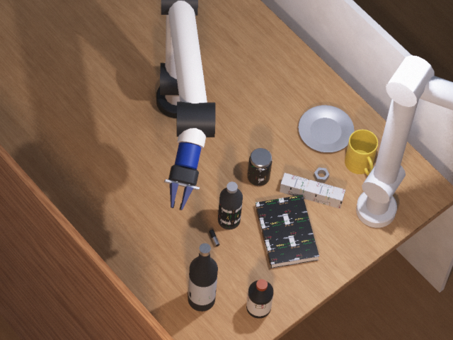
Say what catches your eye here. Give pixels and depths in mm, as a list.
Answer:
- box (312, 190): 4340 mm
- book (287, 231): 4298 mm

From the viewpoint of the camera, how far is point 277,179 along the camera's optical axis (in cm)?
441.1

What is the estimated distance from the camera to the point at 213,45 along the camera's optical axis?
15.234ft

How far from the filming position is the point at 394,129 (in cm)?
393.9

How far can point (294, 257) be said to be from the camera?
13.965 feet

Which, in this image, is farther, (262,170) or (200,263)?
(262,170)

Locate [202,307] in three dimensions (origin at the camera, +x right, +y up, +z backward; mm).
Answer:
(-65, -375, -4161)

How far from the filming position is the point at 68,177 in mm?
4384

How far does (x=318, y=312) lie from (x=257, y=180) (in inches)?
30.91

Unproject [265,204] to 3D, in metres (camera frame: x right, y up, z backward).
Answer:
(0.110, -0.098, -4.340)

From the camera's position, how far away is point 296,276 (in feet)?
13.953

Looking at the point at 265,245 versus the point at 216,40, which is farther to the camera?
the point at 216,40

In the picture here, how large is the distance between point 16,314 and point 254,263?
888mm

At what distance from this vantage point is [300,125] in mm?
4490

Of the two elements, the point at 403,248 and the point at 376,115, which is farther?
the point at 403,248

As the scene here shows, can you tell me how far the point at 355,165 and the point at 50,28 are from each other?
1.034 metres

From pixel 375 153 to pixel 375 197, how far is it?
7.80 inches

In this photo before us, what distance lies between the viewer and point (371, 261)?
14.066ft
